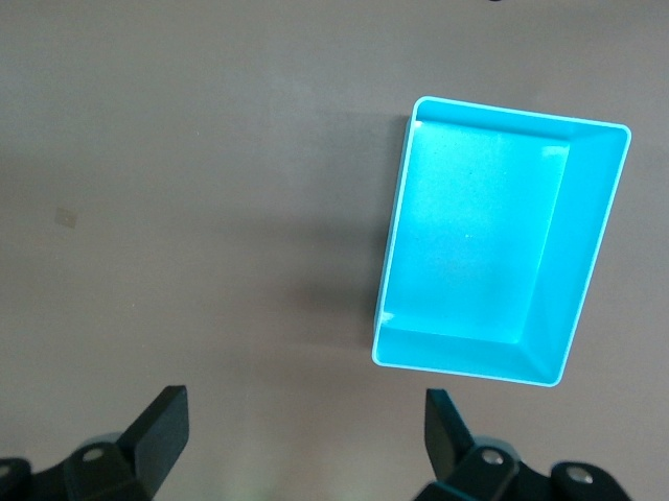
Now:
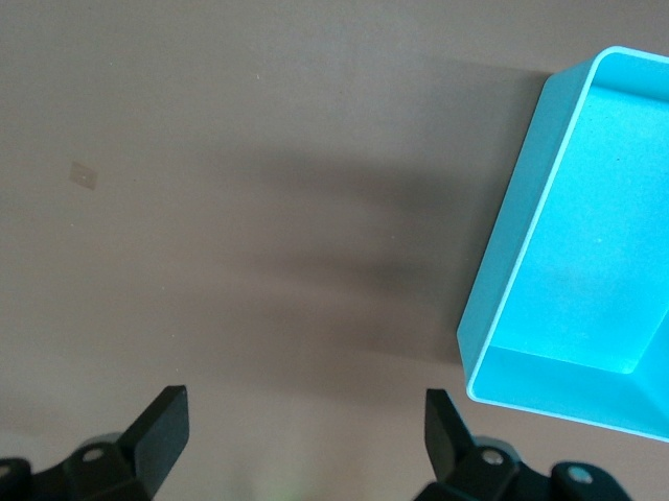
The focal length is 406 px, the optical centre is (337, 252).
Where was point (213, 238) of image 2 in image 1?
[172, 259]
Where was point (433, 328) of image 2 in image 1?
[354, 319]
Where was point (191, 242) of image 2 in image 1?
[154, 264]
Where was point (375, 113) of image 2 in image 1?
[287, 153]
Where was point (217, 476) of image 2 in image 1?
[188, 475]
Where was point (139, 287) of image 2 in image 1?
[113, 306]
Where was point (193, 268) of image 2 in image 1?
[157, 286]
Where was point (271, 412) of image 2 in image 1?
[230, 408]
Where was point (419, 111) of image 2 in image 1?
[319, 149]
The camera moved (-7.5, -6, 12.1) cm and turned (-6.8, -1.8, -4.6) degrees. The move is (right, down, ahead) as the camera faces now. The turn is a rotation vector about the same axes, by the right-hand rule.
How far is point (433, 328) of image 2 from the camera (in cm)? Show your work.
In image 1: (354, 319)
Lens distortion: small
With the camera's turn undone = (354, 319) rotated by (6.8, 1.8, 4.6) degrees = (363, 272)
Disparity in x = 363 − 433 = -70 px
Pixels from centre = 363 − 337 = 26 px
Depth = (focal length × move right − pixels from centre × move ahead) ÷ disparity = (406 × (-7.5) − 26 × 12.1) ÷ (-70) = (-3045 − 314.6) ÷ (-70) = -3359.6 ÷ (-70) = 48.0 cm
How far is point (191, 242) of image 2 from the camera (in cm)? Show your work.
In image 1: (154, 264)
Lens distortion: small
With the camera's turn undone = (154, 264) rotated by (6.8, 1.8, 4.6) degrees = (170, 202)
Disparity in y = 202 − 242 = -40 px
Pixels from centre = 202 − 252 = -50 px
Depth = (focal length × move down − pixels from centre × move ahead) ÷ disparity = (406 × (-6) − (-50) × 12.1) ÷ (-40) = (-2436 − (-605)) ÷ (-40) = -1831 ÷ (-40) = 45.8 cm
